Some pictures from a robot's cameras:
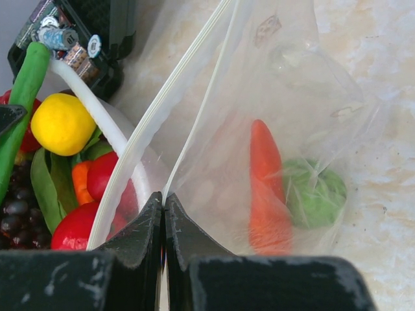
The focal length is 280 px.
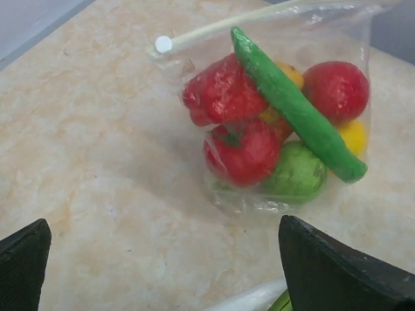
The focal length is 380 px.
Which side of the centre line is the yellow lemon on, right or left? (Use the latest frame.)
right
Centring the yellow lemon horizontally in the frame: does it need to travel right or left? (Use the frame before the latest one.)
right
